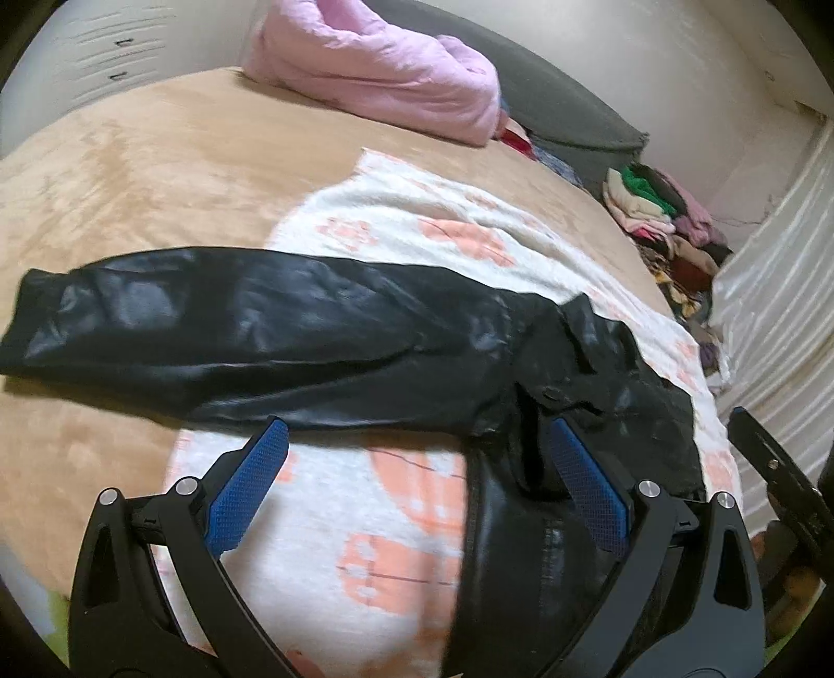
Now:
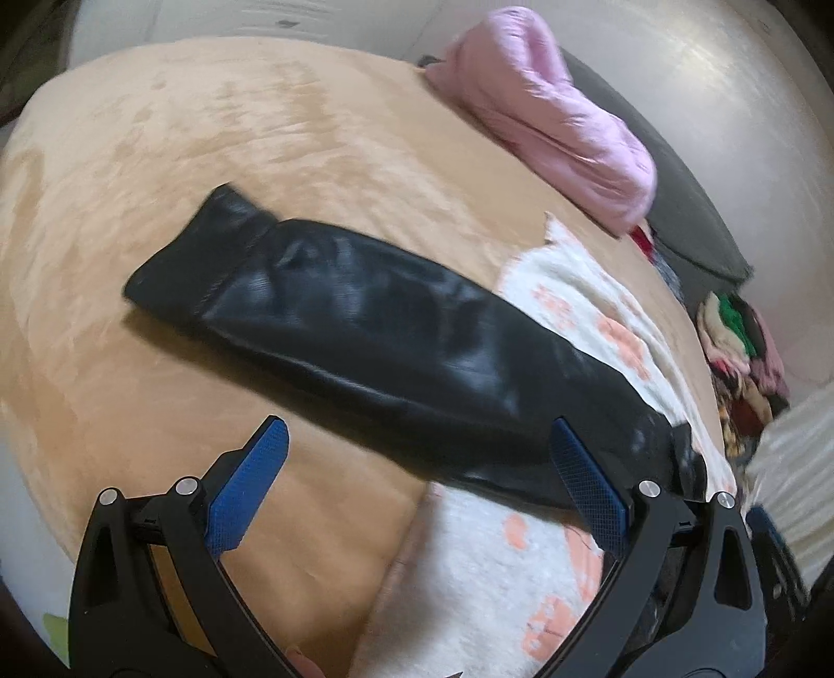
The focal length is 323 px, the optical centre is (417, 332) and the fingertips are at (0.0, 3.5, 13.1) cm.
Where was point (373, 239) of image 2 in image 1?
[140, 252]
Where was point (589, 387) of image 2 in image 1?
[392, 294]
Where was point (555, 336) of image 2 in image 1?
[331, 259]
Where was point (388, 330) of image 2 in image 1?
[150, 322]
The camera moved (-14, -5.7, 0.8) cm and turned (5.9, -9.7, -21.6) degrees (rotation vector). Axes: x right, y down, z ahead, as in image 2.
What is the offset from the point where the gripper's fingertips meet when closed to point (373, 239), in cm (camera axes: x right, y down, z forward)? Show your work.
Same point in image 1: (140, 252)
Lens distortion: too large to triangulate
Depth: about 21.9 cm
Right of the camera: about -3.0 cm
Down from the camera: about -6.6 cm
Offset = (right, down, depth) - fingertips = (-3.0, -6.6, 21.9) - (0.0, 3.5, 13.1) = (-3.0, -10.1, 8.8) cm
Between the fingers? no
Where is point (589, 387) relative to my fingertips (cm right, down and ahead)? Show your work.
Same point in image 1: (392, 294)
Lens distortion: too large to triangulate
Depth: about 26.9 cm
Right of the camera: about 16.2 cm
Down from the camera: about 5.2 cm
Offset = (right, down, depth) - fingertips = (16.2, 5.2, 26.9) - (0.0, 3.5, 13.1) = (16.2, 1.7, 13.8) cm
Between the fingers? no
